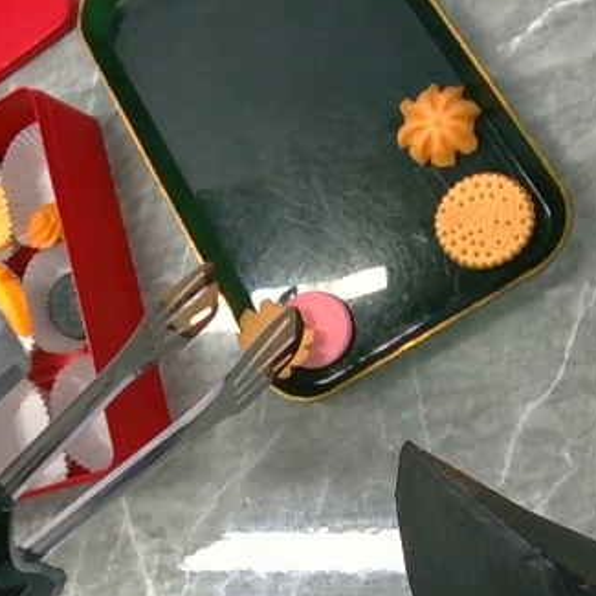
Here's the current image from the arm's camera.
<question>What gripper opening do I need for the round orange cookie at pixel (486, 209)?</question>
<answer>approximately 48 millimeters</answer>
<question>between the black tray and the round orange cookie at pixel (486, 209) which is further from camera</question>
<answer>the black tray</answer>
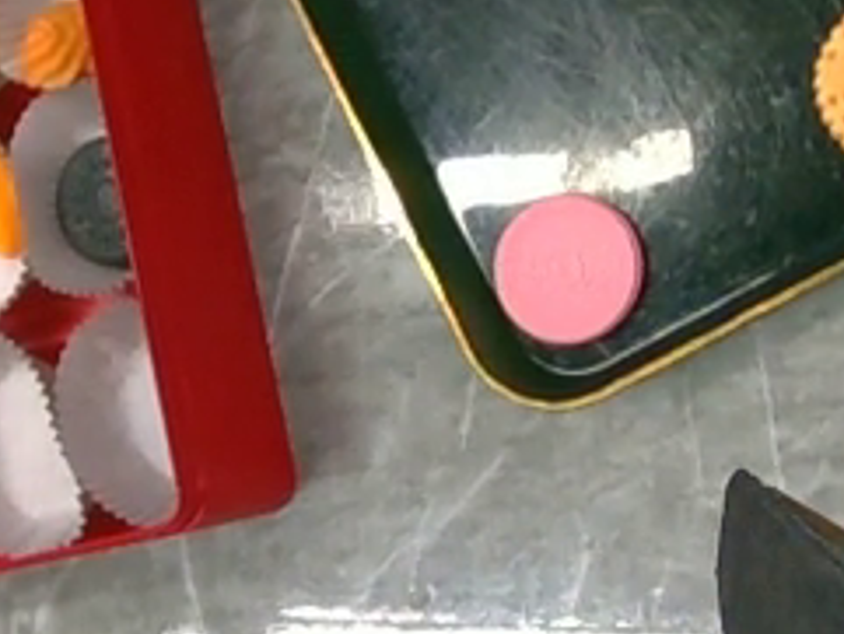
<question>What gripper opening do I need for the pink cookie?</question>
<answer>approximately 45 millimeters</answer>
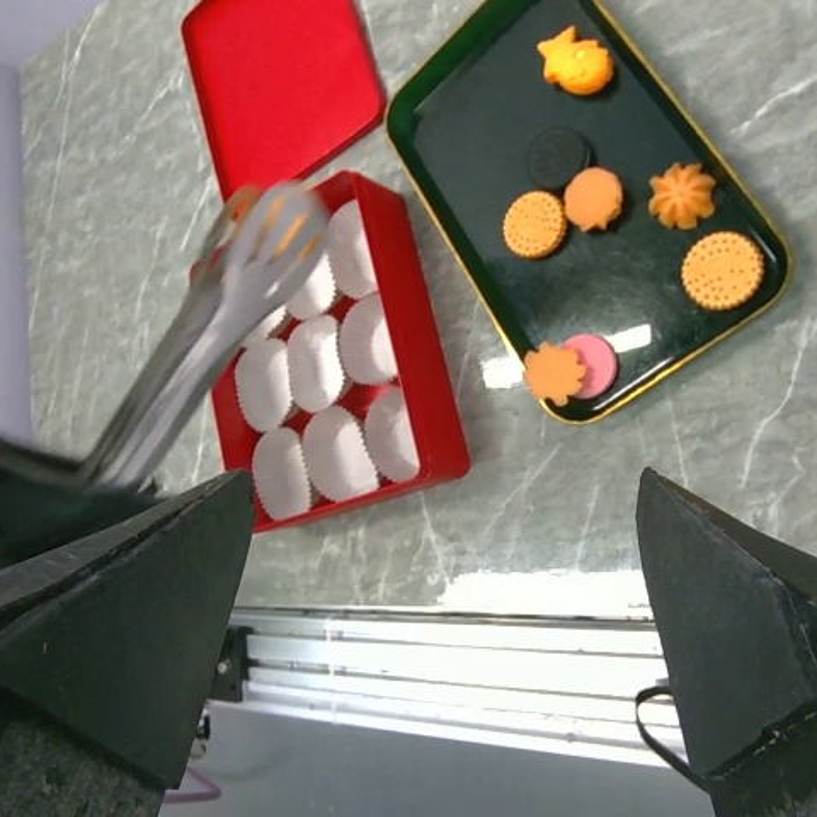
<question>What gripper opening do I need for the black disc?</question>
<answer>approximately 45 millimeters</answer>
